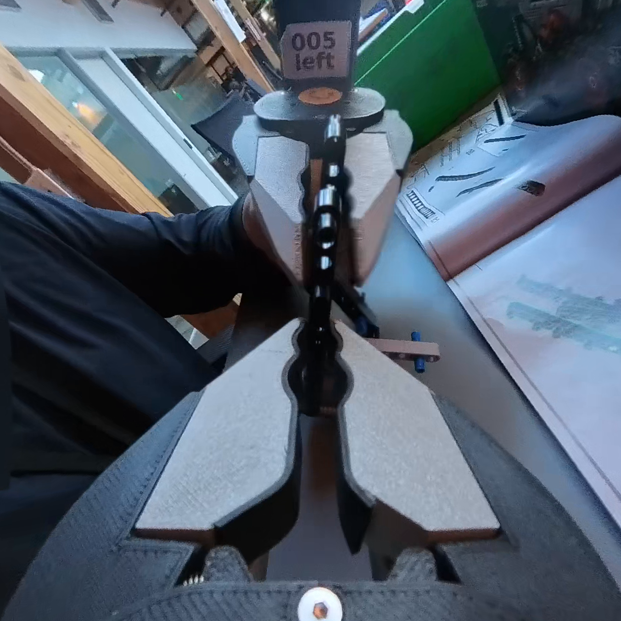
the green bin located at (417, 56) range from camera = 42.4 centimeters
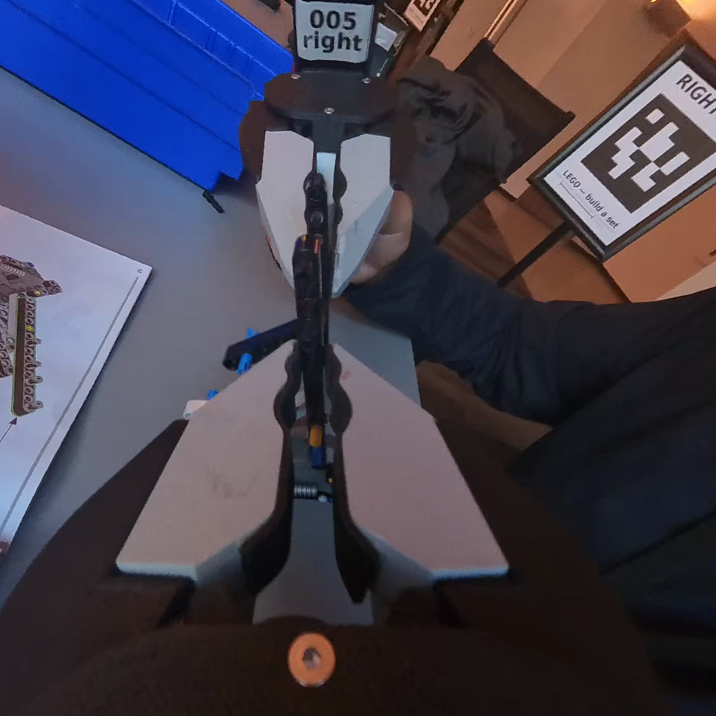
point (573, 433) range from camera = 33.9 centimeters
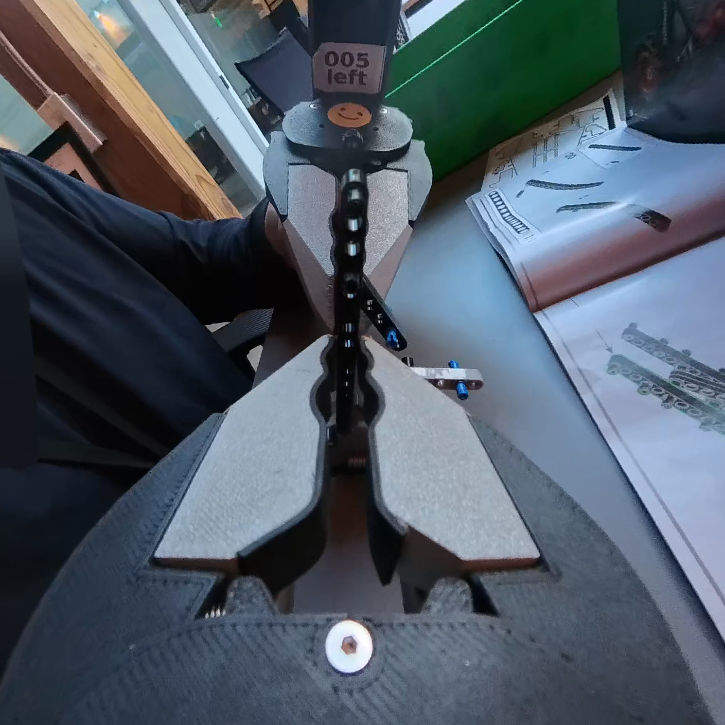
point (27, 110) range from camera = 267.2 centimeters
